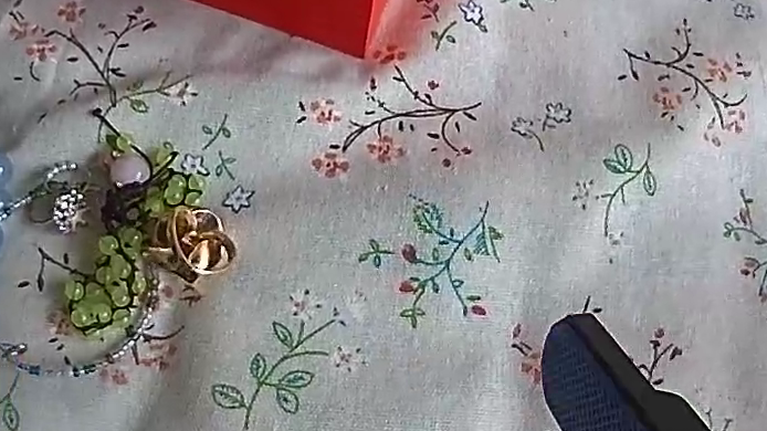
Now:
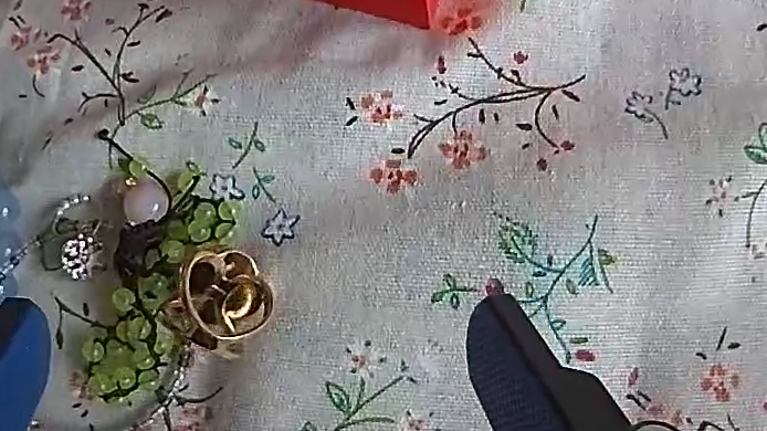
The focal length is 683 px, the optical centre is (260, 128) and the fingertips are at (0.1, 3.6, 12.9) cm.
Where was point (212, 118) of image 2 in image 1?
[190, 108]
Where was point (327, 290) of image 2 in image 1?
[276, 248]
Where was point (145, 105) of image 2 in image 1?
[134, 92]
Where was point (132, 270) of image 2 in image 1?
[118, 221]
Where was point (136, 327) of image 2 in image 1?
[116, 270]
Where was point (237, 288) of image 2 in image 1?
[201, 244]
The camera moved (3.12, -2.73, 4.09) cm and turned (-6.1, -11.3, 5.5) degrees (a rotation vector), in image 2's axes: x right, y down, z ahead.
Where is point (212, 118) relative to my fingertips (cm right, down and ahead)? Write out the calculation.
Same point in image 1: (190, 108)
Lens distortion: small
With the camera's turn undone = (190, 108) rotated by (6.1, 11.3, -5.5) degrees = (320, 35)
Disparity in x = 320 − 212 = 108 px
Pixels from centre = 320 − 260 = 60 px
Depth = (focal length × move right − pixels from centre × move ahead) ÷ disparity = (683 × 3.12 − 60 × 4.09) ÷ 108 = (2130.96 − 245.4) ÷ 108 = 1885.56 ÷ 108 = 17.5 cm
Right of the camera = (x − centre x) × depth ÷ focal length = (212 − 260) × 17.5 ÷ 683 = -1.2 cm
Down from the camera = (y − centre y) × depth ÷ focal length = (118 − 128) × 17.5 ÷ 683 = -0.3 cm
From the fingertips = (right, down, depth) − fingertips = (-1.2, -0.3, 17.5) − (0.1, 3.6, 12.9) = (-1.3, -3.9, 4.6) cm
Between the fingers? no
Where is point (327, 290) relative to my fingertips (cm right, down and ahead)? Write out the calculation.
Same point in image 1: (276, 248)
Lens distortion: small
With the camera's turn undone = (276, 248) rotated by (6.1, 11.3, -5.5) degrees = (420, 167)
Disparity in y = 167 − 290 = -123 px
Pixels from centre = 167 − 128 = 39 px
Depth = (focal length × move down − pixels from centre × move ahead) ÷ disparity = (683 × (-2.73) − 39 × 4.09) ÷ (-123) = (-1864.59 − 159.51) ÷ (-123) = -2024.1 ÷ (-123) = 16.5 cm
Right of the camera = (x − centre x) × depth ÷ focal length = (327 − 260) × 16.5 ÷ 683 = 1.6 cm
Down from the camera = (y − centre y) × depth ÷ focal length = (290 − 128) × 16.5 ÷ 683 = 3.9 cm
From the fingertips = (right, down, depth) − fingertips = (1.6, 3.9, 16.5) − (0.1, 3.6, 12.9) = (1.5, 0.3, 3.6) cm
Between the fingers? no
